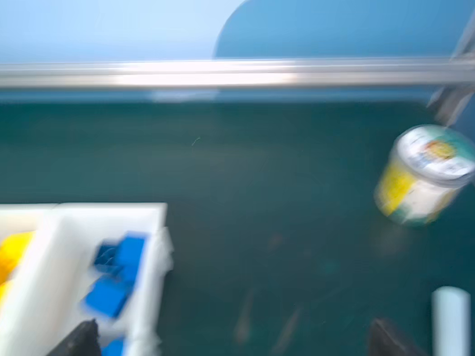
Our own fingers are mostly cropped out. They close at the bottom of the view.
How far must I translate sideways so my jaws align with the white tube? Reply in plain English.
=> It's 22.2cm right.
How much more forward travel do the fingers need to be level with the white tube? Reply in plain English.
=> 13.0cm along the approach axis.
